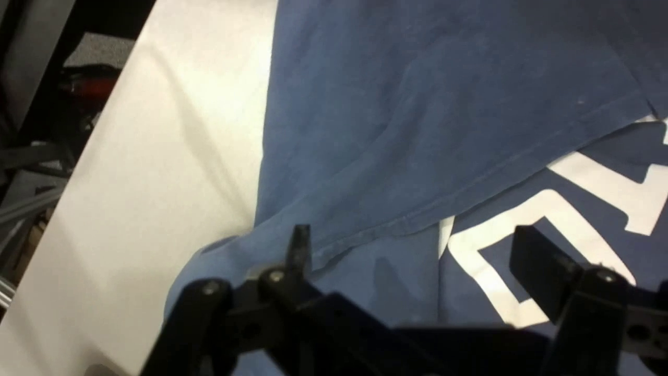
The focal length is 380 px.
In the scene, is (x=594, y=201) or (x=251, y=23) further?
(x=251, y=23)

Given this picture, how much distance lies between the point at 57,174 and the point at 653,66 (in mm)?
520

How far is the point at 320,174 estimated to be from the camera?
10.80 inches

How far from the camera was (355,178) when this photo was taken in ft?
0.87

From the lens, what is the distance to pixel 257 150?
0.29m

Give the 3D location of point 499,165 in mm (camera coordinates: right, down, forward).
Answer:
(101, -15, 237)

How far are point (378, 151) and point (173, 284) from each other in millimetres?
206

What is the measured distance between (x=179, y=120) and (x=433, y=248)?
0.22m

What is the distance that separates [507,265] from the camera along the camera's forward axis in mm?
249

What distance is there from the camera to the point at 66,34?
328 mm

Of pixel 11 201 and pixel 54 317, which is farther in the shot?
pixel 11 201

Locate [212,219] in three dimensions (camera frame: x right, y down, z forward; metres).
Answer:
(-0.104, 0.025, 0.320)

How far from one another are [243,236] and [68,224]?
8.54 inches

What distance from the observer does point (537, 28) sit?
0.708 ft

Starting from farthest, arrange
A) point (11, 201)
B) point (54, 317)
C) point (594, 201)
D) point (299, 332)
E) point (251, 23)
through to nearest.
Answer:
point (11, 201) > point (54, 317) > point (251, 23) > point (594, 201) > point (299, 332)

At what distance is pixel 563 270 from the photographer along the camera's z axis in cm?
12.5

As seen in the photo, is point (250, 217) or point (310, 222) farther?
point (250, 217)

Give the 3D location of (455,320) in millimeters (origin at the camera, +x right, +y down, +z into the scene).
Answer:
(83, 92, 267)

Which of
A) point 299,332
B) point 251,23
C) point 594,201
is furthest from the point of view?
point 251,23

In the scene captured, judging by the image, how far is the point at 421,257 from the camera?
0.26 meters

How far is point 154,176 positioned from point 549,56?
0.31m

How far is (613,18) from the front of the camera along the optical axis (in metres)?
0.20

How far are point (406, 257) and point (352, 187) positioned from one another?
0.06 m
